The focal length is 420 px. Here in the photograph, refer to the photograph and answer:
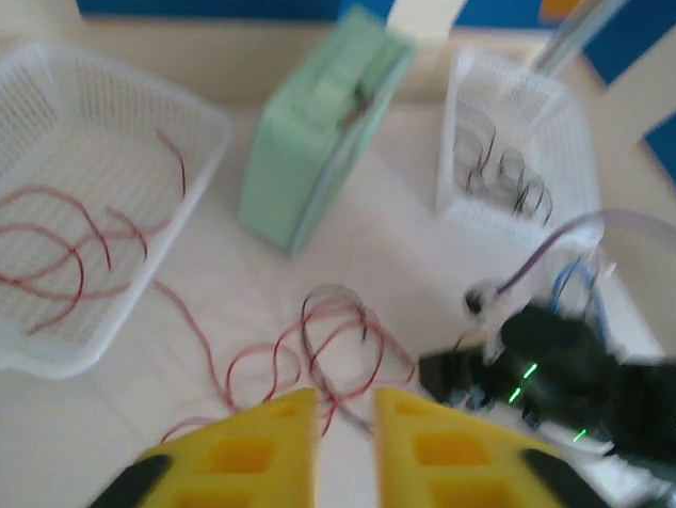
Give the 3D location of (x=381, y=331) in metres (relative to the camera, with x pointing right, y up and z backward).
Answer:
(0.058, -0.104, -0.568)

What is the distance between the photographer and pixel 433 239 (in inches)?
25.97

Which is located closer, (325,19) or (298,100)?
(298,100)

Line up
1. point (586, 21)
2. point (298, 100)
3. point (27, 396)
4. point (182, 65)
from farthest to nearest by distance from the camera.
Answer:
point (586, 21) > point (182, 65) > point (27, 396) > point (298, 100)

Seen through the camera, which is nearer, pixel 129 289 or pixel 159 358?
pixel 129 289

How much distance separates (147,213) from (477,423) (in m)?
0.54

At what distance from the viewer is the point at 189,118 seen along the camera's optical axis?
1.735 feet

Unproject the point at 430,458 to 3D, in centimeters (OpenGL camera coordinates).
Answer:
(1.6, -3.6, -7.3)

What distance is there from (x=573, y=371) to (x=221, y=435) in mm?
315

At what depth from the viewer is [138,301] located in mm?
495

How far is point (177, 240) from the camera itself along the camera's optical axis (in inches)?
21.26

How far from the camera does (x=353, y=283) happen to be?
1.925 feet

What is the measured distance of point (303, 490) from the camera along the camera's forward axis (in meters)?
0.07

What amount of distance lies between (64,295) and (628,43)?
0.94 metres

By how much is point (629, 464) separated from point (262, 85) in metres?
0.66

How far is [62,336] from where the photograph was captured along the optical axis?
1.482ft

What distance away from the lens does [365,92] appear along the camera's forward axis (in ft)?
1.39
